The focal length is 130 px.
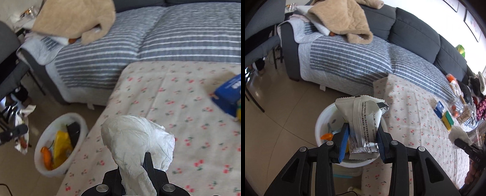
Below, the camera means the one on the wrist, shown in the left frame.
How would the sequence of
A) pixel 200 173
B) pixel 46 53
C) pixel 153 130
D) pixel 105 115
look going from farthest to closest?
pixel 46 53 → pixel 105 115 → pixel 200 173 → pixel 153 130

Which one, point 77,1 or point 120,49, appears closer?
point 120,49

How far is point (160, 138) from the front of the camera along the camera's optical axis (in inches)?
4.47

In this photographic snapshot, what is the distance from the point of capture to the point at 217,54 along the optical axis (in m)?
0.32

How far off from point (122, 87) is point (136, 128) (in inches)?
12.00

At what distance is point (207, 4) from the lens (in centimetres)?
55.1

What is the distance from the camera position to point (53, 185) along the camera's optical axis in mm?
612

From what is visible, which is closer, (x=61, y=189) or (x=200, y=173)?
(x=200, y=173)

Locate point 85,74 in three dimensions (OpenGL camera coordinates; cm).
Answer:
(-17.1, 11.4, -68.1)

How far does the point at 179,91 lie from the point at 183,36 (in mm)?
216

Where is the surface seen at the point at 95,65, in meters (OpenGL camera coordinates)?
(-0.108, 0.139, -0.605)

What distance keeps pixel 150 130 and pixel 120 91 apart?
29.2 cm

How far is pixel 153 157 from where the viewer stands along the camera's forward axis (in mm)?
104

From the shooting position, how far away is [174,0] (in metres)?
0.66

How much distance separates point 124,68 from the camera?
1.715 feet

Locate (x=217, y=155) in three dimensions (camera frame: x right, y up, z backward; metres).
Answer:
(0.155, -0.090, -0.176)

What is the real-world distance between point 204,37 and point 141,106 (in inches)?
11.45

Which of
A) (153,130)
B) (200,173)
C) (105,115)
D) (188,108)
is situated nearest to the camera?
(153,130)

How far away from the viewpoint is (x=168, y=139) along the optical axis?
0.12 meters

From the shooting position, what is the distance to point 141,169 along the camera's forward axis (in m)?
0.08

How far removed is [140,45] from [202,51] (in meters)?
0.23

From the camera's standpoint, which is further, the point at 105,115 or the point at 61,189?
the point at 105,115

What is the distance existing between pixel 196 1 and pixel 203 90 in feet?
2.15
